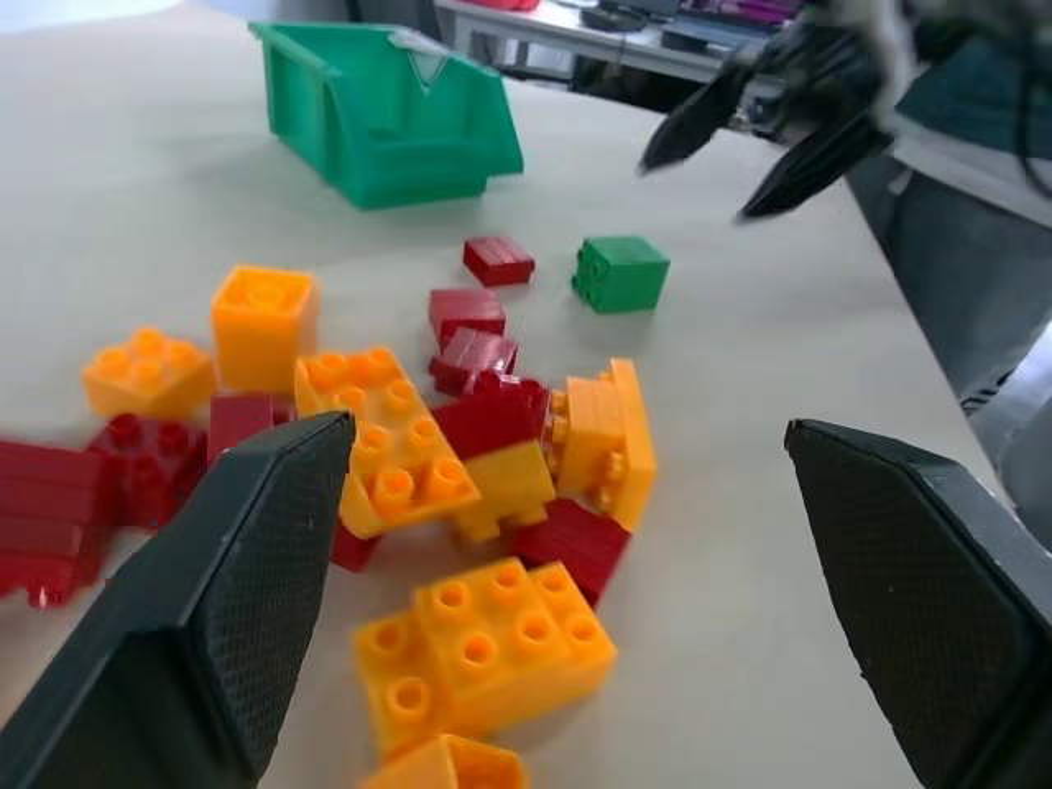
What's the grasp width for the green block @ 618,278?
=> 4.7 centimetres.
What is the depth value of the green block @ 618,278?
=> 32.4 centimetres.
